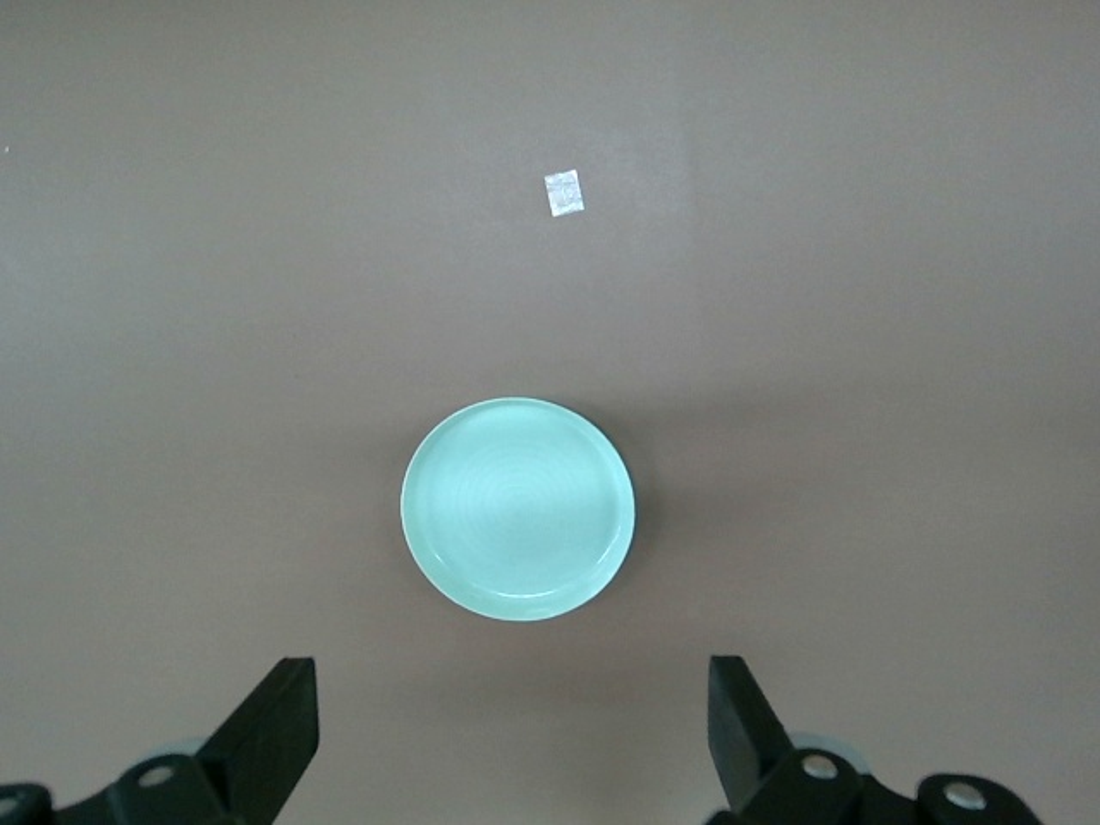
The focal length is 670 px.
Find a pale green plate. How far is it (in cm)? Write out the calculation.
Pixel: (518, 497)
Edges: (401, 509), (633, 509)
Span in pixels = 633 - 401 = 232 px
Actual span ~ 18.5 cm
Depth = focal length * actual span / span in pixels = 670 * 18.5 / 232 = 53.4 cm
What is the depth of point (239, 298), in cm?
51.6
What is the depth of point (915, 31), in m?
0.460
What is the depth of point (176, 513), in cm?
55.6
